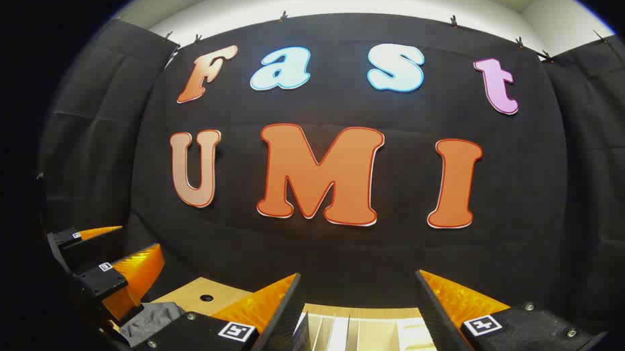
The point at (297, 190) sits 628mm from the camera.
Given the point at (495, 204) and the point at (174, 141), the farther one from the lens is the point at (174, 141).
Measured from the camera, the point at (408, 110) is 560mm away.
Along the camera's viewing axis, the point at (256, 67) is 690mm out.
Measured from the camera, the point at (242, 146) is 673mm away.
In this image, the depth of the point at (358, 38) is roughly 605mm.
